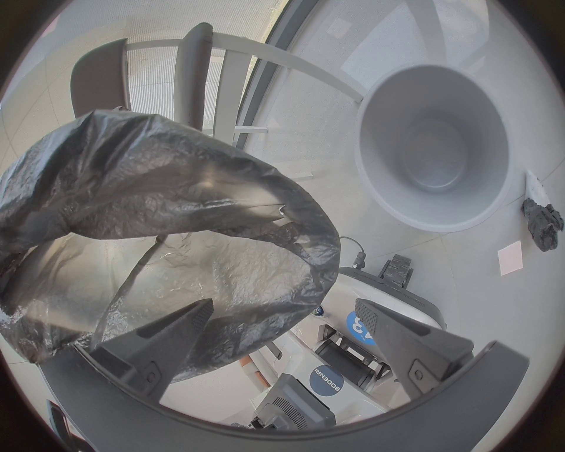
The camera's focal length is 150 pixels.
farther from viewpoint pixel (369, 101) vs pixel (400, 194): Pixel (400, 194)
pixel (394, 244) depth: 16 inches
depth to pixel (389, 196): 8 inches
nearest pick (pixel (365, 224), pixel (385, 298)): Pixel (385, 298)
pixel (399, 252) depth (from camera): 16 inches
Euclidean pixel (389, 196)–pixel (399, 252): 12 inches
